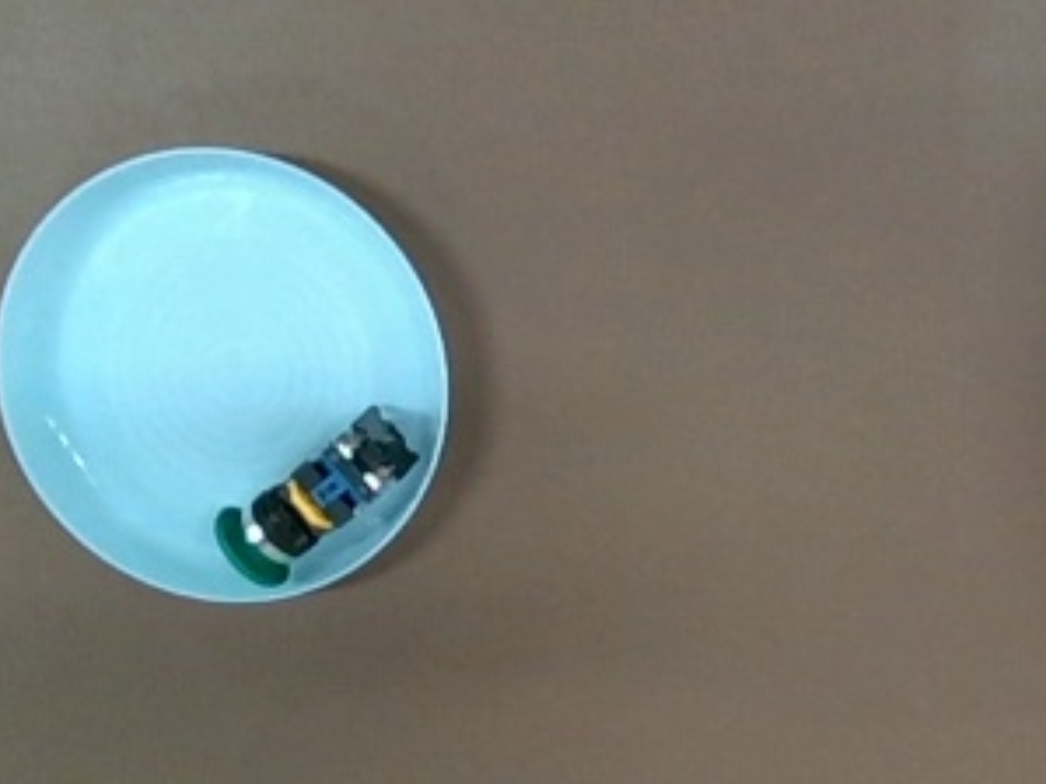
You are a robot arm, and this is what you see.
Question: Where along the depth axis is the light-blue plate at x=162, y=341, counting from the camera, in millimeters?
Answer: 555

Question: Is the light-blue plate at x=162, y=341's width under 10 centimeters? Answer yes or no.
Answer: no

